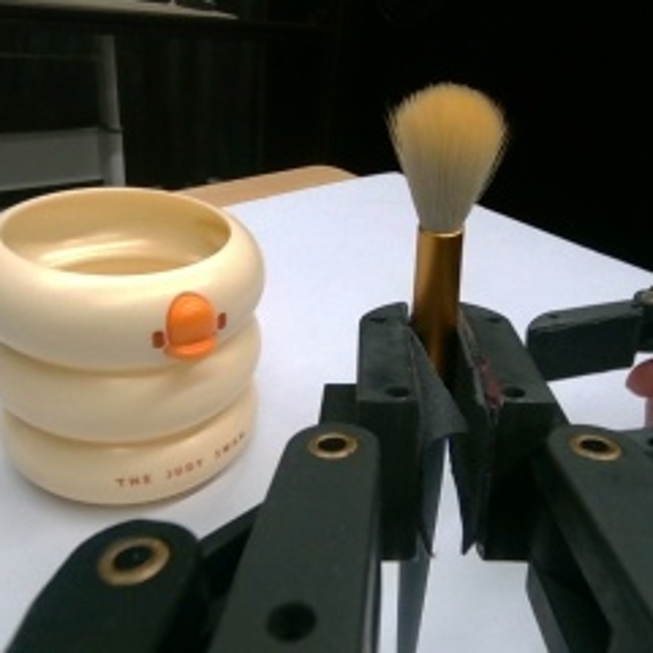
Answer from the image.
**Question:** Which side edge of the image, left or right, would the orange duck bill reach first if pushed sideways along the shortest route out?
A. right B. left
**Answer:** B

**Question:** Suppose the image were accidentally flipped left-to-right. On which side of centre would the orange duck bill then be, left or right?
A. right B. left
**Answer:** A

